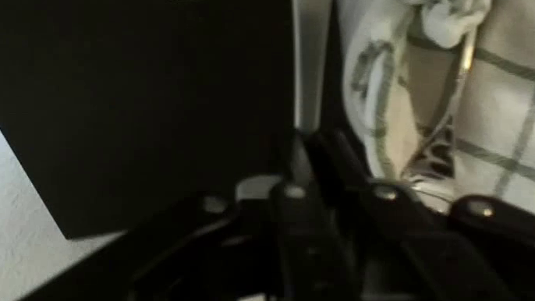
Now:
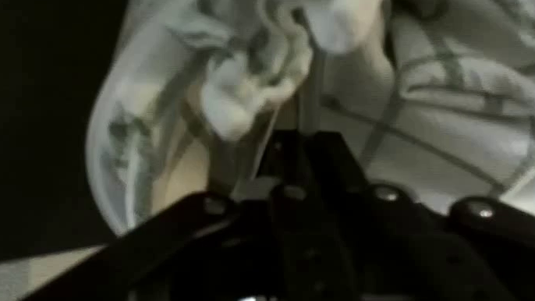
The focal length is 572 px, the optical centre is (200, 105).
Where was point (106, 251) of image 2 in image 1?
on the gripper
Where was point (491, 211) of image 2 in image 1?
on the gripper
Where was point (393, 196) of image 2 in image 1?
on the gripper
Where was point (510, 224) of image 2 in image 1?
on the gripper
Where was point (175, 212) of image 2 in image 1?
on the gripper
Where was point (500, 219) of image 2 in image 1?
on the gripper
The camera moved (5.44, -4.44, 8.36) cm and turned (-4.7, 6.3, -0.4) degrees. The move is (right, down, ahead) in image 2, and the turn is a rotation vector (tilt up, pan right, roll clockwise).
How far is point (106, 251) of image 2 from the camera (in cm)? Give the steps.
Match in image 1: it moves with the camera, so can't triangulate
Depth ≈ 10.5 cm
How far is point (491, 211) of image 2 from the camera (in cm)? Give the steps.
Match in image 1: it moves with the camera, so can't triangulate
Depth ≈ 11.8 cm
